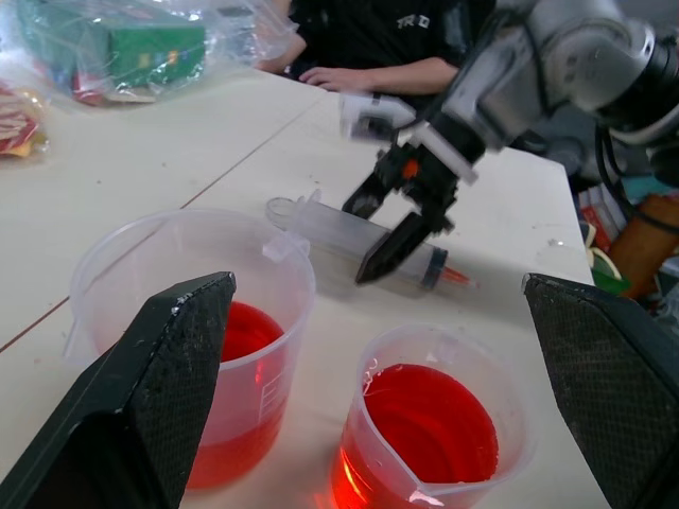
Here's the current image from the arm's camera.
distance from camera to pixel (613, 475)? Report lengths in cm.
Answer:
Roughly 6.9 cm
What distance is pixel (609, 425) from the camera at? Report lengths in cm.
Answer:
Roughly 7.0 cm
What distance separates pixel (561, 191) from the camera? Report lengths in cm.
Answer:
Roughly 55.2 cm
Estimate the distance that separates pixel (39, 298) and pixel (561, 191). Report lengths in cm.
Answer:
Roughly 57.3 cm
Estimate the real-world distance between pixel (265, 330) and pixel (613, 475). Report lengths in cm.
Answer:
Roughly 15.9 cm
